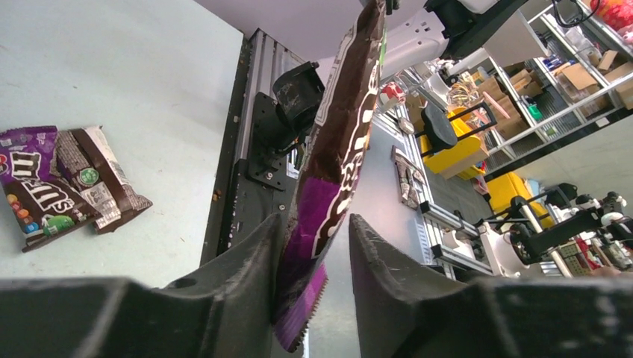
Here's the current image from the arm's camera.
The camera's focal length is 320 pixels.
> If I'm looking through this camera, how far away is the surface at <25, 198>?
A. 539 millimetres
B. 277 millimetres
B.
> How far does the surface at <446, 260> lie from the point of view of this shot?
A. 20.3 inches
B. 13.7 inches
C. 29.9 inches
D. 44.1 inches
C.
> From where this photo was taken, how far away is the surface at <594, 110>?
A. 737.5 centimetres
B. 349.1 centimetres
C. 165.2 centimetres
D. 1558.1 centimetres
B.
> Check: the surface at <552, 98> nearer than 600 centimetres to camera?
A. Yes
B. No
A.
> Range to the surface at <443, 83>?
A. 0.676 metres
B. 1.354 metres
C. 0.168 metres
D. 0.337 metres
B.
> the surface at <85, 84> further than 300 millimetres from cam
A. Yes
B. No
A.
